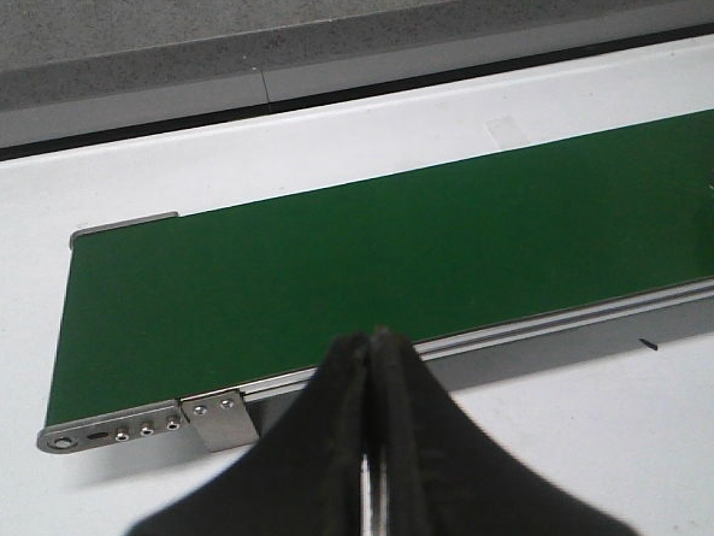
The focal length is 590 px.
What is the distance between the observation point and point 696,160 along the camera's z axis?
1.406ft

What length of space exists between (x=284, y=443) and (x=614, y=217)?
0.378 metres

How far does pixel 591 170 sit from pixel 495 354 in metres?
0.154

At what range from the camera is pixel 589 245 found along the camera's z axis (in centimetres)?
38.9

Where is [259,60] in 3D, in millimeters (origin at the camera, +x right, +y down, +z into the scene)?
(-95, -202, 571)

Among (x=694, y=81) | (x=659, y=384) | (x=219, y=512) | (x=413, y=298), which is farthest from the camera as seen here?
(x=694, y=81)

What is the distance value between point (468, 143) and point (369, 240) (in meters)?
0.215

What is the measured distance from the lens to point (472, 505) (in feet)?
0.209

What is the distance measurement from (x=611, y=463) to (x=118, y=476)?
1.018 feet

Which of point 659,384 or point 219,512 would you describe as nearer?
point 219,512

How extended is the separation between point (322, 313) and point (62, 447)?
16.4 cm

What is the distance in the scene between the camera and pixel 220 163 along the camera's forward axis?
57.7 centimetres

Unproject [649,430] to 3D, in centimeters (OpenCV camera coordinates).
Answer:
(18.6, 10.3, 38.1)

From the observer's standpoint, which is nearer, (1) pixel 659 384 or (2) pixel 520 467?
(2) pixel 520 467

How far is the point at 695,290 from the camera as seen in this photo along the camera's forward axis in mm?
370

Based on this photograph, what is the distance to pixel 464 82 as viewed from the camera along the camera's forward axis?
2.064 feet

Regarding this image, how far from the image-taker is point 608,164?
1.425 ft

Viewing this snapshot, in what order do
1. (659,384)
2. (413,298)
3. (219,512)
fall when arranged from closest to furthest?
(219,512) < (413,298) < (659,384)

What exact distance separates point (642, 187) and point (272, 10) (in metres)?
0.374

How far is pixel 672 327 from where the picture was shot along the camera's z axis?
42.5 cm

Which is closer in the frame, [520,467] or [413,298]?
[520,467]

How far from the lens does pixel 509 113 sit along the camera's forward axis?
0.591m

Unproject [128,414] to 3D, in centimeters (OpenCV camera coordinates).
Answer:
(-12.8, 8.2, 34.0)
